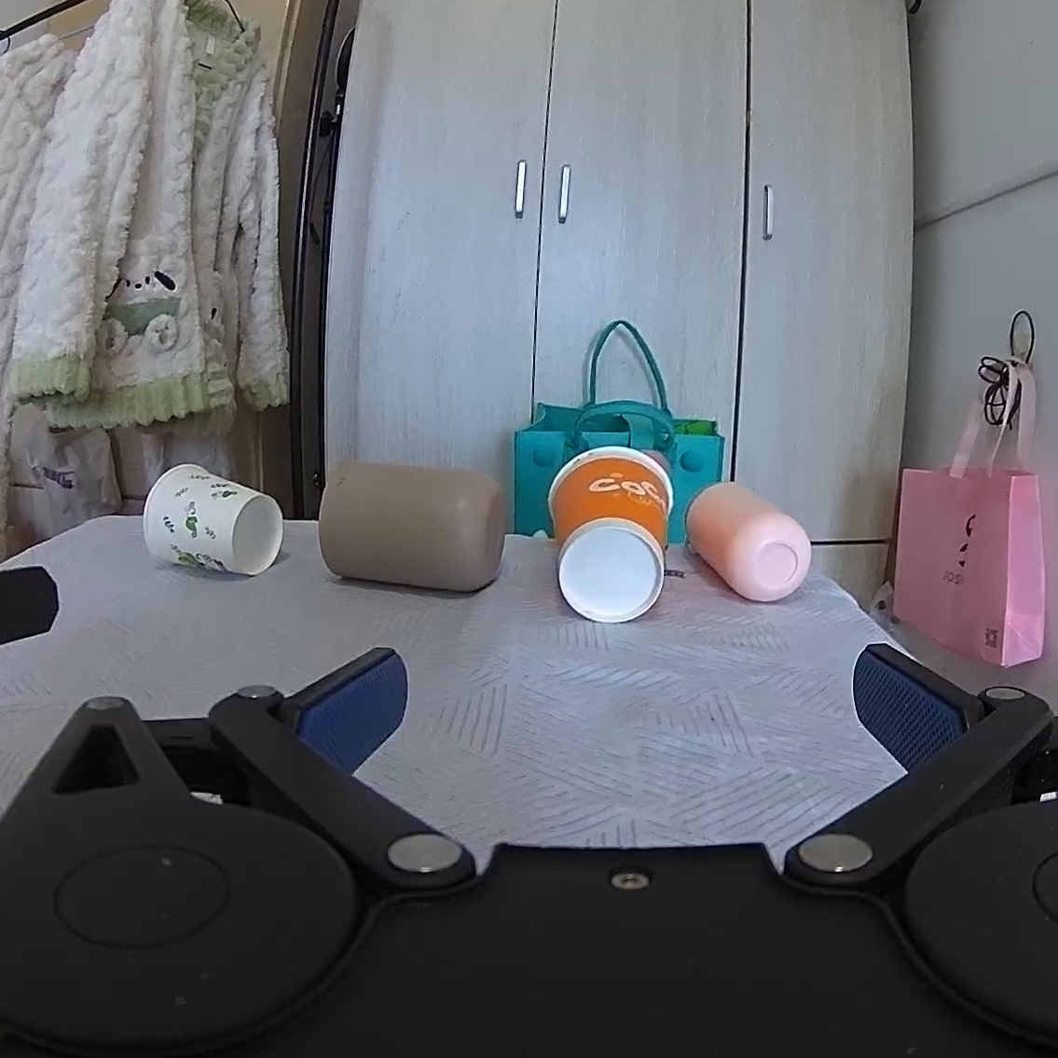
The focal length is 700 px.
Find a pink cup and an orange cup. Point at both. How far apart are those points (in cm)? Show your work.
Pink cup: at (748, 542), depth ≈ 42.6 cm
Orange cup: at (613, 531), depth ≈ 38.0 cm
Offset in the image plane ≈ 8.3 cm
Depth offset = 42.6 - 38.0 = 4.6 cm
Distance = √(offset in the image plane² + depth offset²) = √(8.3² + 4.6²) = 9.5 cm
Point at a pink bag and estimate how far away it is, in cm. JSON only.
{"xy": [974, 559], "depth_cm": 89.4}
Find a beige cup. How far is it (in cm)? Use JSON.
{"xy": [412, 524], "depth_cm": 39.2}
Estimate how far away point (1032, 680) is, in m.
0.822
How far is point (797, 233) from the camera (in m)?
1.139
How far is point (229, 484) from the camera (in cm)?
39.4
